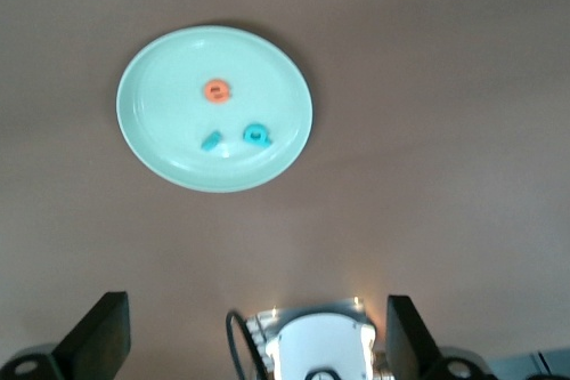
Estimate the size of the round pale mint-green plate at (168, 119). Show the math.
Real size ≈ 19.6 cm
Edges: (117, 108), (311, 108)
Size in the image = 311 - 117 = 194 px
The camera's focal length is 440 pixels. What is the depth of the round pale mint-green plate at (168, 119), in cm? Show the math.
Depth = focal length × real size / size in the image = 440 × 19.6 / 194 = 44.5 cm
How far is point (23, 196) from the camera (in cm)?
53.5
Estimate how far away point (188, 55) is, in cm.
42.9
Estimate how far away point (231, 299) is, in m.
0.68
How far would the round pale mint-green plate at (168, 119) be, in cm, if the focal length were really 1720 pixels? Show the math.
Depth = focal length × real size / size in the image = 1720 × 19.6 / 194 = 173.8 cm
